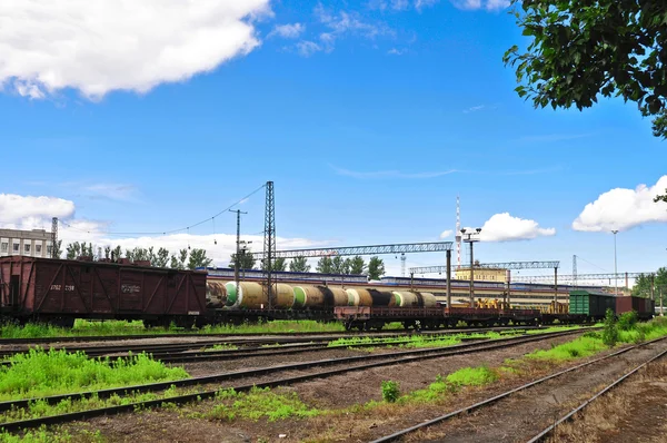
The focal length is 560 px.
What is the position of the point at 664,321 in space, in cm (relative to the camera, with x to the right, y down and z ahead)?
(3152, 948, 5291)

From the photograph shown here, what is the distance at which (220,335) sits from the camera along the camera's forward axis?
26.2 meters

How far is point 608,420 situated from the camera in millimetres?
10094

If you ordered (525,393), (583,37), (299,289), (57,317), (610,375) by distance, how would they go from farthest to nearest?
(299,289) > (57,317) > (610,375) > (525,393) > (583,37)

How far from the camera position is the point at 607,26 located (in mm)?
5566

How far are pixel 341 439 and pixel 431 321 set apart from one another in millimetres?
31199

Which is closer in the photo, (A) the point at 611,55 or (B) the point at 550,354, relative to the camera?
(A) the point at 611,55

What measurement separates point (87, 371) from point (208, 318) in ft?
69.6

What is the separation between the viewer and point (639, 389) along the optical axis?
14.2 metres

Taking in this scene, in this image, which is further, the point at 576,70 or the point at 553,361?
the point at 553,361

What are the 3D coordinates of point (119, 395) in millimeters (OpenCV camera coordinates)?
(-3979, 3235, 10320)

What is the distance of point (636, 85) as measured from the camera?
6012 millimetres

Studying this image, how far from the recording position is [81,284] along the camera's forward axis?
84.7 ft

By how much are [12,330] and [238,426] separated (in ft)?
59.1

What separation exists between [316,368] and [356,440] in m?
7.11

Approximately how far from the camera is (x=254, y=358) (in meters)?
16.6

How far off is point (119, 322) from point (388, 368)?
22736mm

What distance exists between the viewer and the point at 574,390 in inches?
537

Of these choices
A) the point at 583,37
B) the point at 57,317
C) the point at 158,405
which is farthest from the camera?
the point at 57,317

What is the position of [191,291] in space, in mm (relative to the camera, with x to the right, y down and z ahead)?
(-7896, 3871, 30922)

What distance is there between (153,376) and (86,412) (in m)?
3.66

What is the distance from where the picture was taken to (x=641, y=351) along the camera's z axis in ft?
84.4

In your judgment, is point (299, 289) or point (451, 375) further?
point (299, 289)
